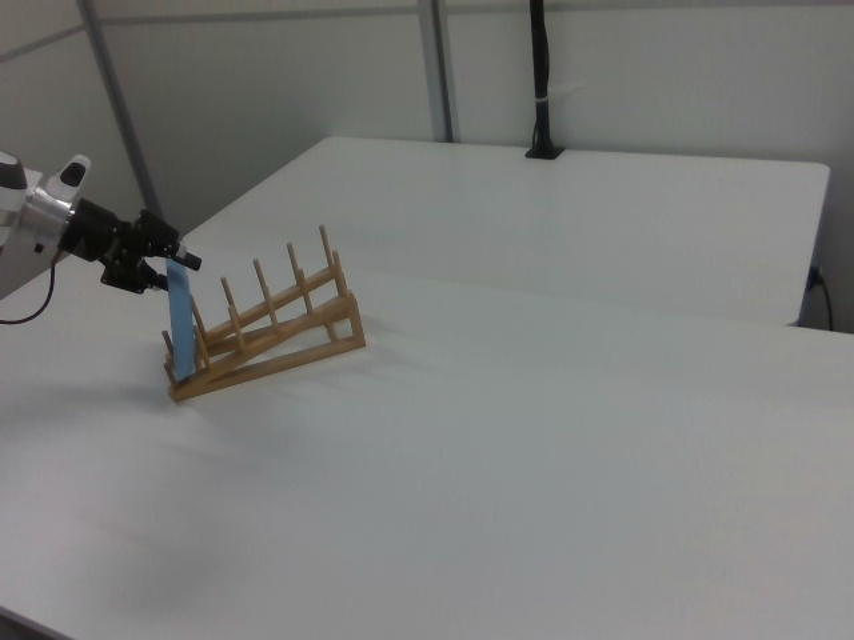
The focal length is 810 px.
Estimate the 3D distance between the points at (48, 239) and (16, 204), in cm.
9.7
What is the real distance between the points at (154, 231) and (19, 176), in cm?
17.9
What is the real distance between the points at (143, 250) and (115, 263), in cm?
4.8
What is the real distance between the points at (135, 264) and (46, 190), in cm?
15.3
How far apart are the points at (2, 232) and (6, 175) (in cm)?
7.0
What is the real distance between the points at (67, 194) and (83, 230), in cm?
4.9
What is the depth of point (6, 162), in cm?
95.2
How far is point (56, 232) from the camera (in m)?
1.059
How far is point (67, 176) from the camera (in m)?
1.047
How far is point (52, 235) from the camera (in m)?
1.045
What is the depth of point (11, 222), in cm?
96.7
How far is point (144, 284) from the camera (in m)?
1.156
